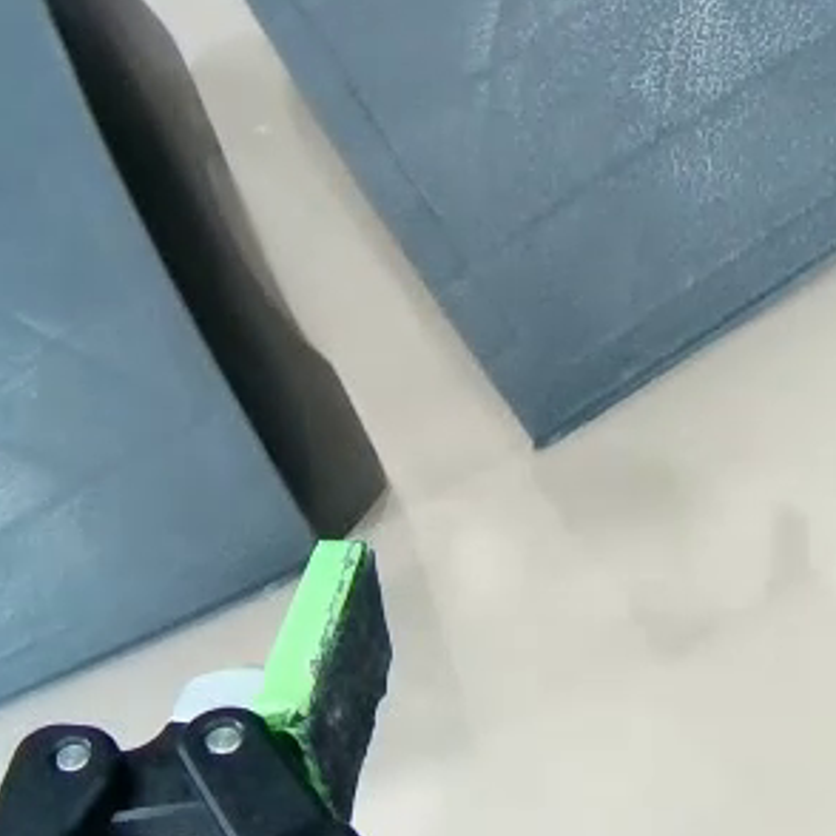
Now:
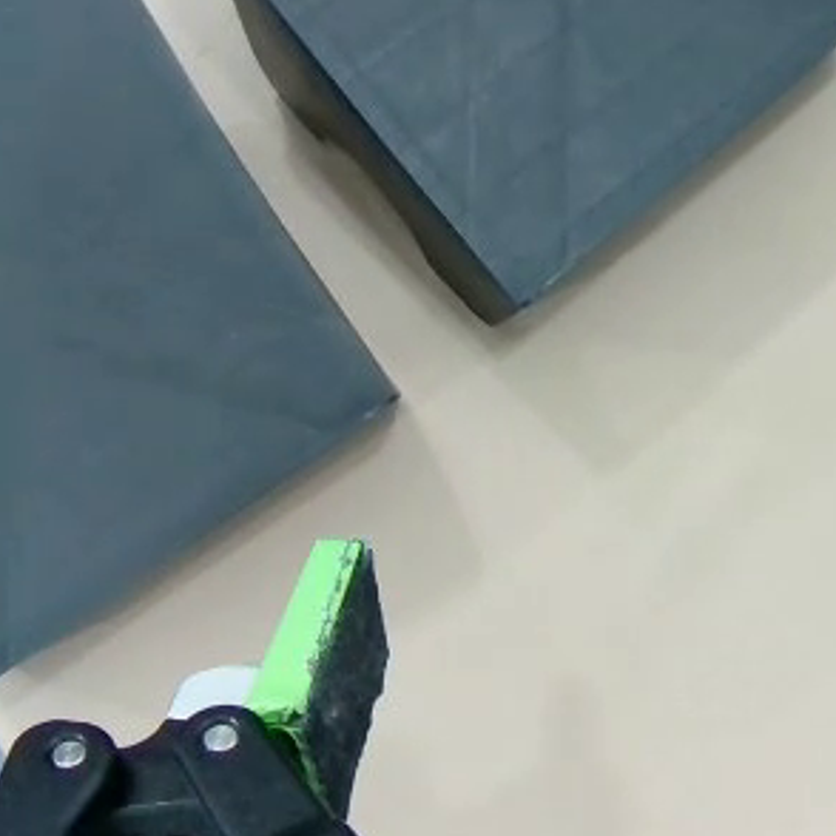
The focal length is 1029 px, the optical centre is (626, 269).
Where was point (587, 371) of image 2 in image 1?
[678, 491]
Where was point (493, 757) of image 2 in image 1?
out of view
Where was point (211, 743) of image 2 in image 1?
on the gripper
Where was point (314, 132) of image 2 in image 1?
hidden
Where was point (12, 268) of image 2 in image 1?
out of view
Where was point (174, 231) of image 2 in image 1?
[28, 256]
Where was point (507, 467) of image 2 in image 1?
[536, 615]
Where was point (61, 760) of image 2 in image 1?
on the gripper
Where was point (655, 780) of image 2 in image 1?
out of view
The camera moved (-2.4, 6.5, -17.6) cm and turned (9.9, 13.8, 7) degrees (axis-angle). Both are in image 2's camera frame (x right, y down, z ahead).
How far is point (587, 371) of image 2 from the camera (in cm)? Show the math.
Match in image 1: (678, 491)
Lens distortion: small
Without the rotation = (678, 491) rotated by (-9.9, -13.8, -7) degrees = (464, 698)
Disparity in y = 698 - 371 = 327 px
Pixels from centre = 698 - 269 = 429 px
Depth = (focal length × move down - pixels from centre × move ahead) / disparity = (1029 × 6.5 - 429 × (-17.6)) / 327 = (6688.5 - (-7550.4)) / 327 = 14238.9 / 327 = 43.5 cm
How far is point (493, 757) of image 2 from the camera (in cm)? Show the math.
Match in image 1: out of view, so can't triangulate
Depth ≈ 37.9 cm
